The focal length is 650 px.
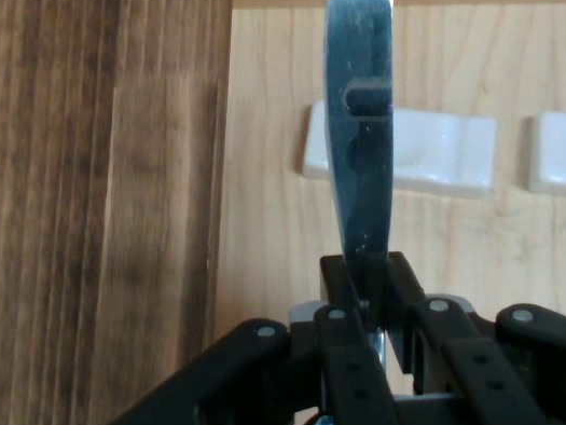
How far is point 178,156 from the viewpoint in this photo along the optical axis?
0.948 ft

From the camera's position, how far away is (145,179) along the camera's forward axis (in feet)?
0.952

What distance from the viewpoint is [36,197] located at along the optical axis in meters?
0.300

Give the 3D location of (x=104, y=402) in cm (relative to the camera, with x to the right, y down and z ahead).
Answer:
(-7.7, 8.3, 28.1)

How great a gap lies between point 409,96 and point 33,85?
0.698 feet

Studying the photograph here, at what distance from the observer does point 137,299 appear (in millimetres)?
285

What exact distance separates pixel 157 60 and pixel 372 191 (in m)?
0.157

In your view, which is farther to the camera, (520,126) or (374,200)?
(520,126)

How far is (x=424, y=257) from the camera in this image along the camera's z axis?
0.380 meters

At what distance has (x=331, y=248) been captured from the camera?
0.388 metres

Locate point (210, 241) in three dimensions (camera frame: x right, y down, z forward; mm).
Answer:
(-32, 13, 285)

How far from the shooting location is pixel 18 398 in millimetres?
287

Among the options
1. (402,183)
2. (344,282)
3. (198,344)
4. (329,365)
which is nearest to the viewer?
(329,365)

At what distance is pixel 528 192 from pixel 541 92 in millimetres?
60

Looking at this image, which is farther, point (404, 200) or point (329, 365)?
point (404, 200)

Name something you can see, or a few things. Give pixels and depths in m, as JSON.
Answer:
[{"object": "knife", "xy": [360, 120], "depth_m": 0.172}]

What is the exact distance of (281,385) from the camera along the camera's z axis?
140 mm
